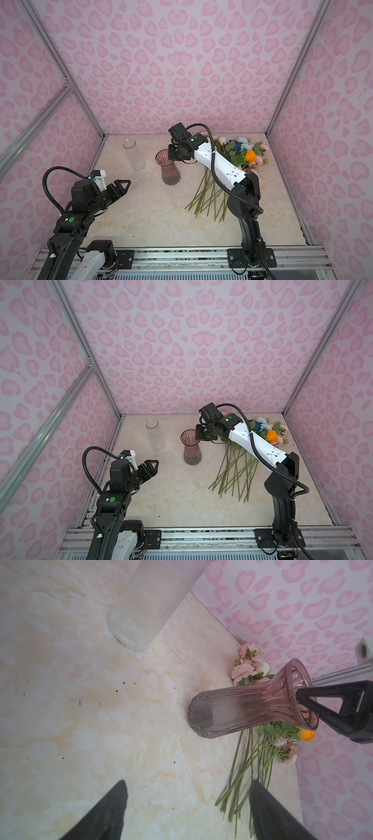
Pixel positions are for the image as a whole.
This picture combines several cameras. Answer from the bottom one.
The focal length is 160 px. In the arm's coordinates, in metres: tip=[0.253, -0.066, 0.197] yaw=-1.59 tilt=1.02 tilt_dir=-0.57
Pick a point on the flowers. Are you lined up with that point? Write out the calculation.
Flowers: pixel (242, 671)
Where the gripper would land if lowered vertically: (100, 773)
Error right in the picture ~ 0.343 m
Error up in the picture ~ 0.256 m
Picture right, in the arm's axes = (cos(yaw), sin(yaw)) = (cos(-1.59), sin(-1.59)) = (-0.019, -1.000)
Picture up, in the arm's axes = (-sin(yaw), cos(yaw)) = (1.000, -0.019)
Move = error right * picture right + error up * picture up = 0.343 * (-0.019, -1.000) + 0.256 * (1.000, -0.019) = (0.249, -0.348) m
Goal = tip + move = (0.253, -0.066) + (0.249, -0.348) = (0.502, -0.414) m
Distance to move = sqrt(0.249**2 + (-0.348)**2) = 0.428 m
Lined up (within 0.02 m)? 0.428 >= 0.02, so no
